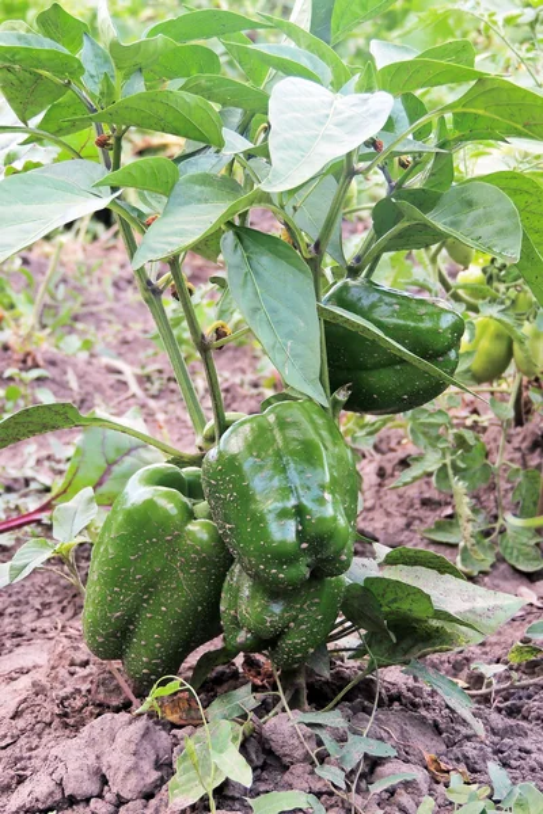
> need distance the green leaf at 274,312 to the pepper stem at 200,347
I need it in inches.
3
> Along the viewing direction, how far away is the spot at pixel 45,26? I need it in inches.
27
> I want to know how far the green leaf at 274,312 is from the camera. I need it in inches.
24
